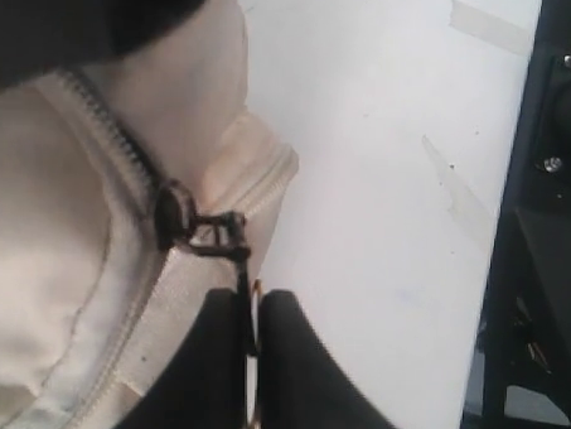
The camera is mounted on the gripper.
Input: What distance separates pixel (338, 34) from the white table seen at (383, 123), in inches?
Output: Approx. 2.5 inches
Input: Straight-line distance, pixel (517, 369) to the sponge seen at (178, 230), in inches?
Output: Not in frame
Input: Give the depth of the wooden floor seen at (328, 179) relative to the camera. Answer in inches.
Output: Wooden floor not visible
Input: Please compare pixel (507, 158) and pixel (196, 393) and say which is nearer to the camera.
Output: Pixel (196, 393)
